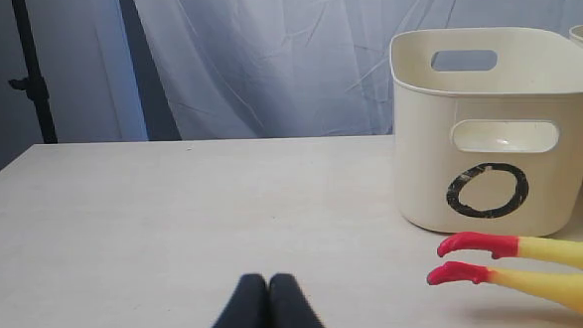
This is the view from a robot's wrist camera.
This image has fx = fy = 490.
Input: How far past the fingertips, in the pointing direction, is the rubber chicken at pixel (559, 288)? (Unit: centimetres)
Output: Approx. 20 centimeters
